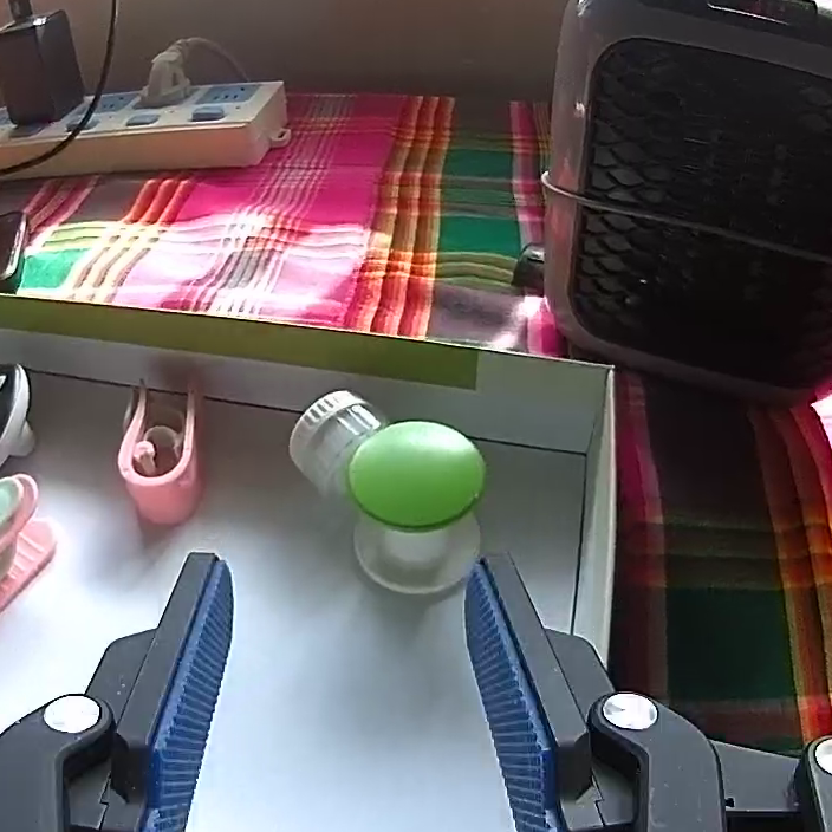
How wide should I open the fingers to get around the green lid seen at [416, 475]? Answer: approximately 3.2 centimetres
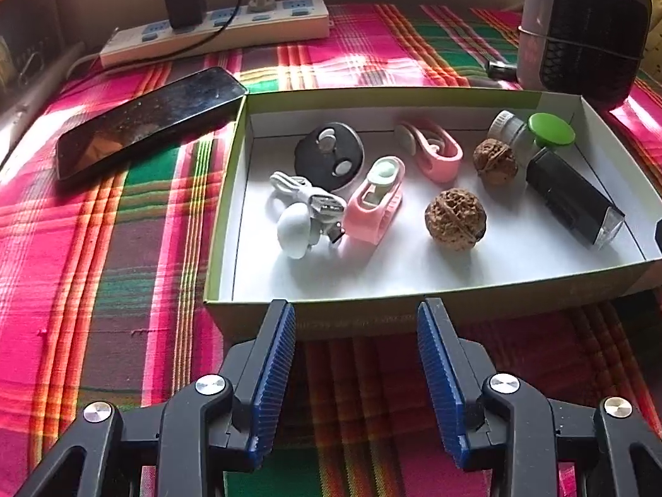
How wide should I open the fingers to get around the walnut seen at [454, 218]? Answer: approximately 2.9 centimetres
